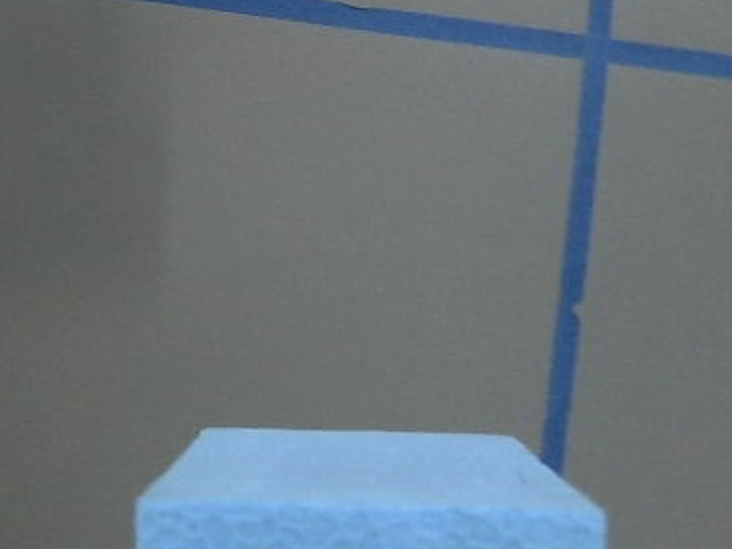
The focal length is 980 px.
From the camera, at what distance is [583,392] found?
0.381 m

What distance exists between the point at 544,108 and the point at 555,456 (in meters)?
0.135

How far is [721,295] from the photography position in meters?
0.386

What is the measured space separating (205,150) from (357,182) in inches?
2.29

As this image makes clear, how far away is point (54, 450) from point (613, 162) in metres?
0.238

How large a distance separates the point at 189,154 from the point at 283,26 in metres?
0.060

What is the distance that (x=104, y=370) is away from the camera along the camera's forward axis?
363 millimetres

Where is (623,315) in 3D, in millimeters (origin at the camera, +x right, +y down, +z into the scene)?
(101, 16, 382)

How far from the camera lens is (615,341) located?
1.253 ft

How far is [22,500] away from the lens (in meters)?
0.362

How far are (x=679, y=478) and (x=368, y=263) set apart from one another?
148 mm

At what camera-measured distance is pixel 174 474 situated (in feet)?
0.481

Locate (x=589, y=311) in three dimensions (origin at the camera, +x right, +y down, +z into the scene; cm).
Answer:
(8.7, 1.4, 38.1)

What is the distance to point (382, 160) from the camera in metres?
0.371

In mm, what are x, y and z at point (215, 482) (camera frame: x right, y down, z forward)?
(-21, 29, 142)

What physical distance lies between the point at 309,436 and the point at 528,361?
22.4 centimetres

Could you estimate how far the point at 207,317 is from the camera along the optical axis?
0.366 m

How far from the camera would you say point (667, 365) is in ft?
1.261
